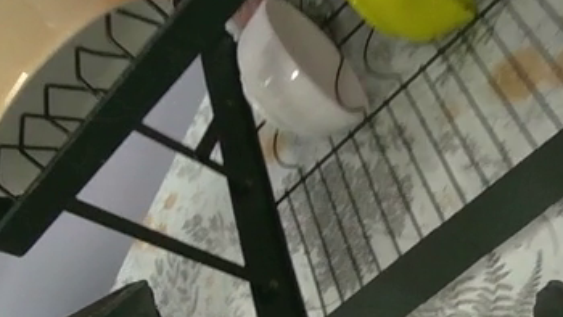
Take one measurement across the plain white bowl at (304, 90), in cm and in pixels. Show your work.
True size ≈ 9.8 cm
Opposite edges: (251, 17), (336, 131)
Size in the image = √((336 - 251)² + (131 - 17)²) = 142 px
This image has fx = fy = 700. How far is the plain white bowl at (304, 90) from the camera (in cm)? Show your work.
Depth = focal length × true size / size in the image = 700 × 9.8 / 142 = 48.3 cm
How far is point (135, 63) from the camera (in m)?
0.260
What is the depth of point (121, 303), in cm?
12.9
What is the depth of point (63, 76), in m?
0.265
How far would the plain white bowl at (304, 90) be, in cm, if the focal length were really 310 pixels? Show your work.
Depth = focal length × true size / size in the image = 310 × 9.8 / 142 = 21.4 cm
